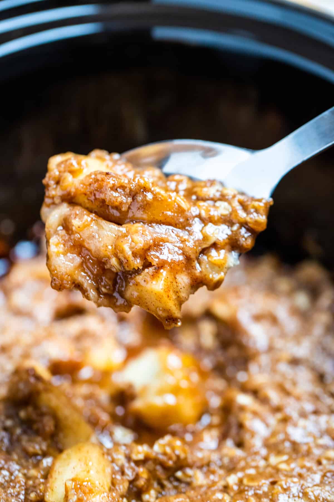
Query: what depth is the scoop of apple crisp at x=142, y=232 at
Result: About 0.250 meters.
